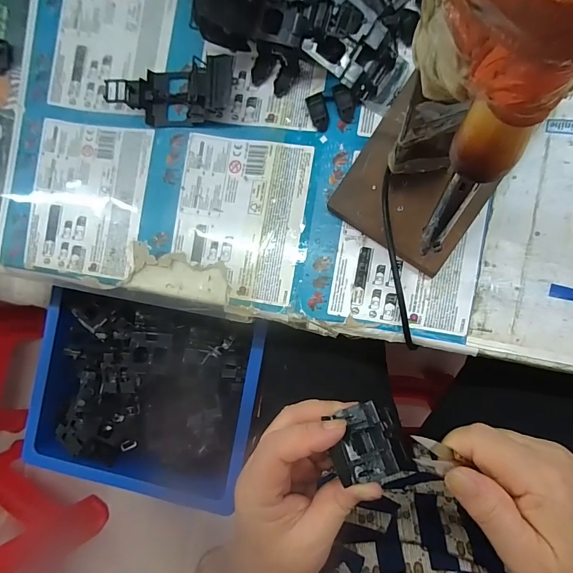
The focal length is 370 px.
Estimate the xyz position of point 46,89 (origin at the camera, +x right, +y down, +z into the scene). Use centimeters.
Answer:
(-22.0, -17.9, 37.6)

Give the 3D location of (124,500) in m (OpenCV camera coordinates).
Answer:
(-0.487, 0.654, 1.097)

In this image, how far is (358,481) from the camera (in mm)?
205

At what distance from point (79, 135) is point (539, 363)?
1.435 feet

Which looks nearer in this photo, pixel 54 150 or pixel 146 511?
pixel 54 150

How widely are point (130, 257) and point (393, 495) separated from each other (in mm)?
305

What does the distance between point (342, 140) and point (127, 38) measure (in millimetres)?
223

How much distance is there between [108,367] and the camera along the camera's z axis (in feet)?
1.540

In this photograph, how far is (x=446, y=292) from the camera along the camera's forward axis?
0.279 meters

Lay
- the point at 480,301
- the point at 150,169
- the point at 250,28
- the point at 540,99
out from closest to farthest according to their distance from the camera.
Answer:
the point at 540,99 < the point at 480,301 < the point at 250,28 < the point at 150,169

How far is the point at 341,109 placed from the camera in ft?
1.007

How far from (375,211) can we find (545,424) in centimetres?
31.9

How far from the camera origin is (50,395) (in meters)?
0.524

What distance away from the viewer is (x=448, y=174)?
270 mm

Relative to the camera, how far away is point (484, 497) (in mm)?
176

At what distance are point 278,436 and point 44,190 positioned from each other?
318 mm

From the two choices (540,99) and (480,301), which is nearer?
(540,99)

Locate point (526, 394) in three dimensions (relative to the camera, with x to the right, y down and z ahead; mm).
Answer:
(279, 126, 398)

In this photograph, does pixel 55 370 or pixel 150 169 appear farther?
pixel 55 370

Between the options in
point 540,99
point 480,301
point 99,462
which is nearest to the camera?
point 540,99

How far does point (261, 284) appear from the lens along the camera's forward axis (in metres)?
0.311

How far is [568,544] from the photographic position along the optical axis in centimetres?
16.1

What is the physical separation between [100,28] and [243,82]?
0.493 feet
